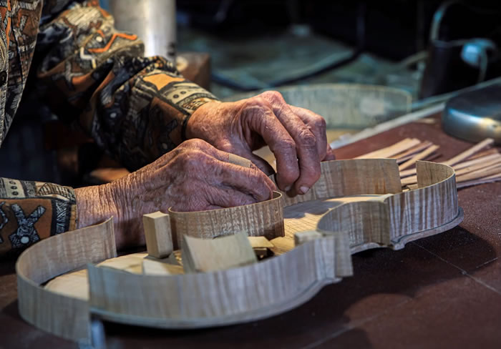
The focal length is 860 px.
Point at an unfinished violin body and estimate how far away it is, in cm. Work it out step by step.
Pixel: (237, 287)
Opposite edges: (19, 309), (456, 198)
Size in the image = √((456 - 19)² + (309 - 198)²) = 451 px
Physical size ≈ 33.0 cm
Distance from the camera = focal length · physical size / size in the image = 860 · 33.0 / 451 = 62.9 cm
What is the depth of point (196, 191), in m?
0.715
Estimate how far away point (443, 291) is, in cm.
64.1
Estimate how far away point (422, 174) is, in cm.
76.5
